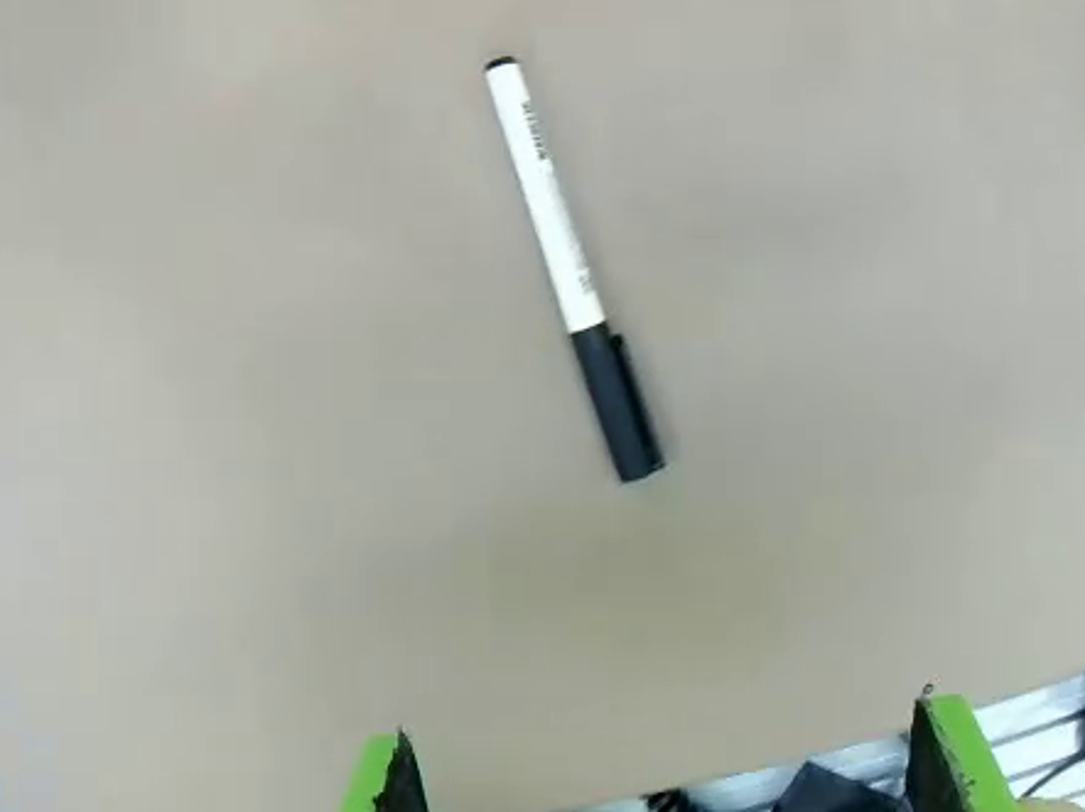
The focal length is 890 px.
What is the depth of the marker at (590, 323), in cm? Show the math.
True span ≈ 13.9 cm
Edge pixels: (499, 61), (644, 477)
Span in pixels = √((644 - 499)² + (477 - 61)²) = 441 px
Distance = focal length · true span / span in pixels = 890 · 13.9 / 441 = 28.1 cm
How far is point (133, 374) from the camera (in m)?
0.296
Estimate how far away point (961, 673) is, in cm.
29.7
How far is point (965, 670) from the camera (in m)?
0.296
